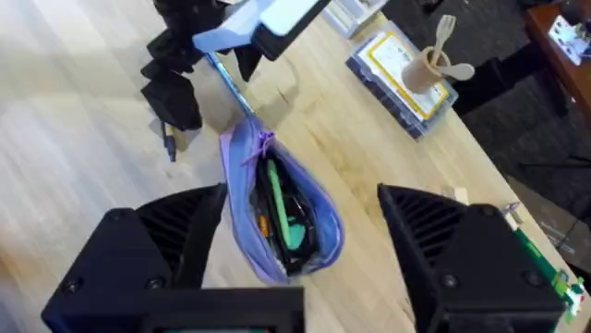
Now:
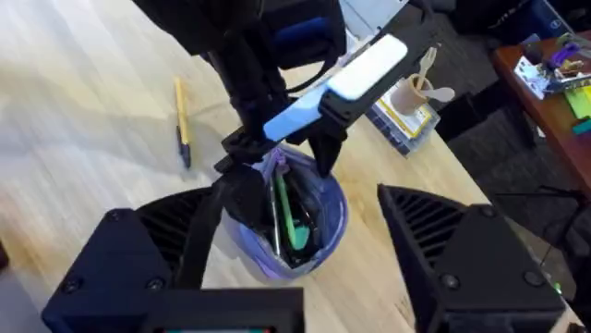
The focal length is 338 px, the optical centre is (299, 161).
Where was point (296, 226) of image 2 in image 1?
[291, 224]
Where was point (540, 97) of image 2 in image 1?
[577, 63]
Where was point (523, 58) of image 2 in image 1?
[559, 18]
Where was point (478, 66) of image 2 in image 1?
[509, 26]
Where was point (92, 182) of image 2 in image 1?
[69, 182]
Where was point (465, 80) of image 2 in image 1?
[494, 41]
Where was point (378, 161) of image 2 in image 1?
[386, 146]
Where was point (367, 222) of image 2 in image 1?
[370, 214]
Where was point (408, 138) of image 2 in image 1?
[420, 120]
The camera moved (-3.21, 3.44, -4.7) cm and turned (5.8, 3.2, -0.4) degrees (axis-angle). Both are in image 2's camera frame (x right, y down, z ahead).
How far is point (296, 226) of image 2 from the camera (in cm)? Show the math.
Same point in image 1: (291, 224)
Lens distortion: small
With the camera's turn undone = (291, 224) rotated by (-5.8, -3.2, 0.4) degrees = (271, 260)
Shift in y = 260 - 226 = 34 px
Pixels from centre = 260 - 161 = 99 px
Depth = (focal length × move down - pixels from centre × move ahead) / shift = (338 × 3.44 - 99 × (-4.7)) / 34 = (1162.72 - (-465.3)) / 34 = 1628.02 / 34 = 47.9 cm
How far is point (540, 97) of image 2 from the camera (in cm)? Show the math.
Same point in image 1: (577, 63)
Lens distortion: small
With the camera's turn undone = (577, 63) rotated by (-5.8, -3.2, 0.4) degrees = (541, 104)
Shift in y = 104 - 97 = 7 px, too small to triangulate
Estimated depth ≈ 129.6 cm
